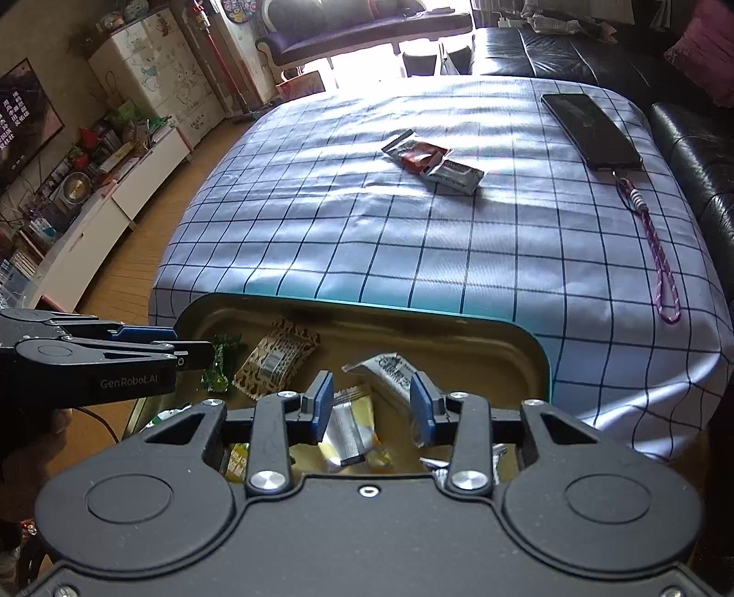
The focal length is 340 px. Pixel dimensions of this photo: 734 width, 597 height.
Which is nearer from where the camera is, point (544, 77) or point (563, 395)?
point (563, 395)

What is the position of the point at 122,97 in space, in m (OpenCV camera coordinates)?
(-1.887, -1.545, 1.735)

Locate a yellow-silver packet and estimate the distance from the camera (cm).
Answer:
(349, 427), 20.9 cm

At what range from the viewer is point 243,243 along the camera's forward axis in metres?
0.368

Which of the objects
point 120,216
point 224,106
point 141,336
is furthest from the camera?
point 224,106

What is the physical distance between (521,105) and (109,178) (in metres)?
2.385

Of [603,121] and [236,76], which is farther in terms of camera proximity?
[236,76]

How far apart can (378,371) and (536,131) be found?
34.4cm

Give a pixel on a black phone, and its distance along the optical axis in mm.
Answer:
[590,130], 311 mm

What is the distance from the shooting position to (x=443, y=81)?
1.494 feet

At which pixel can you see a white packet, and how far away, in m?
[390,370], 0.220 m

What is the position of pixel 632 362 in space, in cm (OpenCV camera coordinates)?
(20.2, 4.8, 20.3)

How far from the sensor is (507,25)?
4.921 ft

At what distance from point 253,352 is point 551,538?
0.249 metres

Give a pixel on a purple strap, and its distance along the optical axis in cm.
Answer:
[656,257], 21.9 cm

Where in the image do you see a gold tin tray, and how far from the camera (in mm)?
[528, 349], 207 mm

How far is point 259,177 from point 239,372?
11.59 inches

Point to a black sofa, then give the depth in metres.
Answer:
(574, 55), 0.986 metres

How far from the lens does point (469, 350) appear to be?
231 millimetres

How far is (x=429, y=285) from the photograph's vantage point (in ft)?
0.892

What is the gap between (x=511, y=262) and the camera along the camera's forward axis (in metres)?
0.264

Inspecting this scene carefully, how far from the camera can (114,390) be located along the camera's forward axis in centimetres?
12.1

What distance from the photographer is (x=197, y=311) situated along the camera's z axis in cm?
29.3
